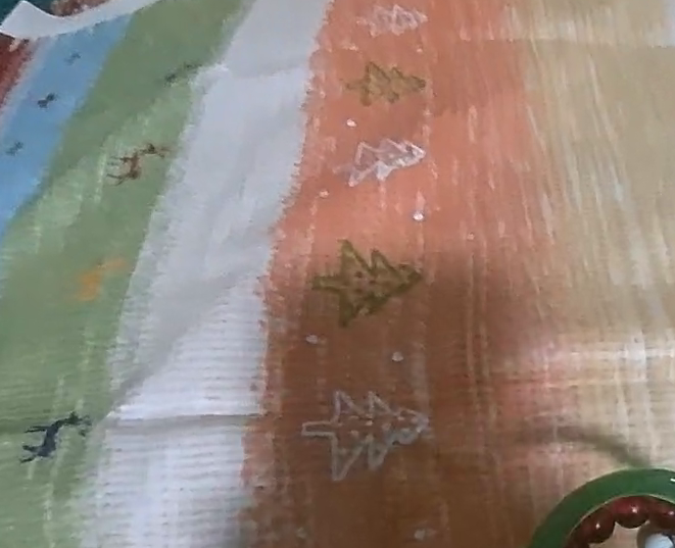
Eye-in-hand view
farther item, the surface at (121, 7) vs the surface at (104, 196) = The surface at (121, 7).
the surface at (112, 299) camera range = 28.6 cm.
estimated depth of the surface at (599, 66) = 31.3 cm.
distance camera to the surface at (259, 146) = 32.3 cm.
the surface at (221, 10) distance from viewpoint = 44.7 cm.
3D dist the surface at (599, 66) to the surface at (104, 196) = 27.6 cm.
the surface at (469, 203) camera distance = 26.6 cm.
